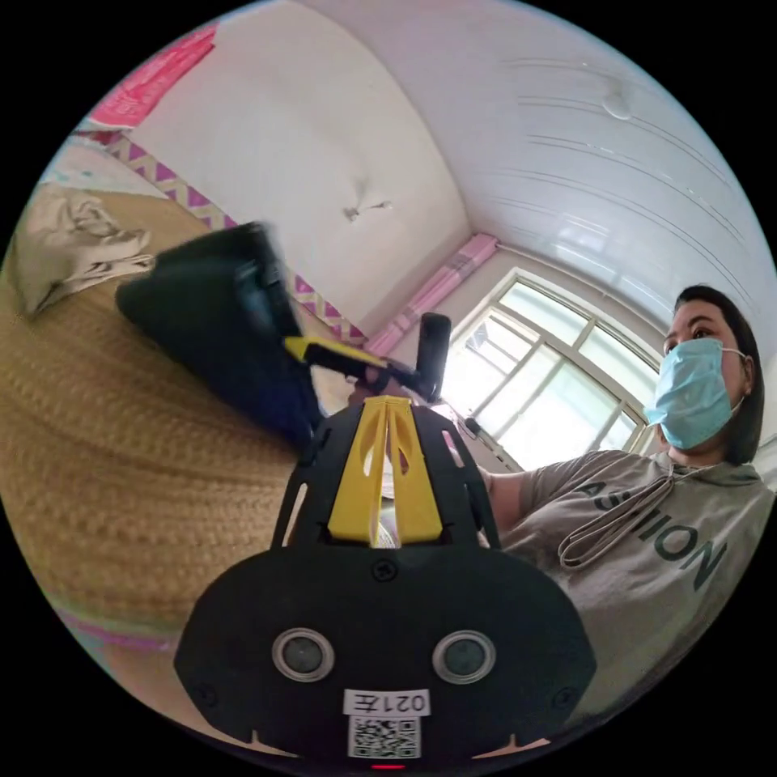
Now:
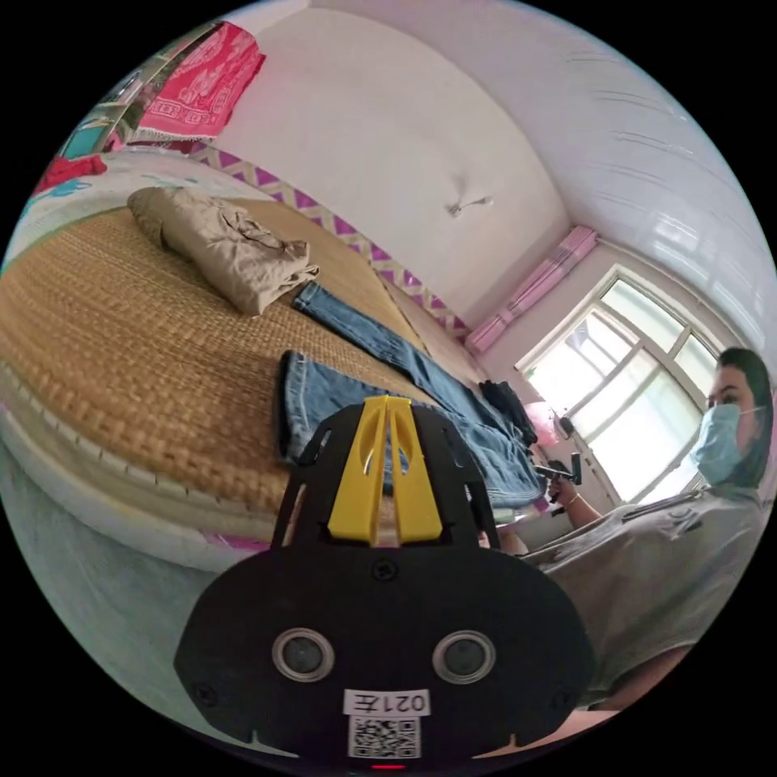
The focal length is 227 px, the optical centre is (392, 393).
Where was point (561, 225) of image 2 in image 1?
[462, 232]
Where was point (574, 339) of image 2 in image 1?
[473, 342]
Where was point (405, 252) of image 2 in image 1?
[299, 258]
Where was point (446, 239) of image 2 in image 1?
[341, 245]
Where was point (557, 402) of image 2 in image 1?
[459, 404]
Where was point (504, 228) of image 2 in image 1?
[403, 235]
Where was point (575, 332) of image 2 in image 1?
[474, 335]
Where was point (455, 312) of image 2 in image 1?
[350, 321]
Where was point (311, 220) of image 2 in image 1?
[199, 220]
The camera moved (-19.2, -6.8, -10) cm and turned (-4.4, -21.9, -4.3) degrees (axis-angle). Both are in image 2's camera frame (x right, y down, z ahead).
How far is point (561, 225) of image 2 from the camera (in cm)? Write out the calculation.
Match in image 1: (462, 232)
Lens distortion: too large to triangulate
Depth ≈ 189.4 cm
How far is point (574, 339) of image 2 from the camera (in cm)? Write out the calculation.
Match in image 1: (473, 342)
Lens distortion: too large to triangulate
Depth ≈ 204.8 cm
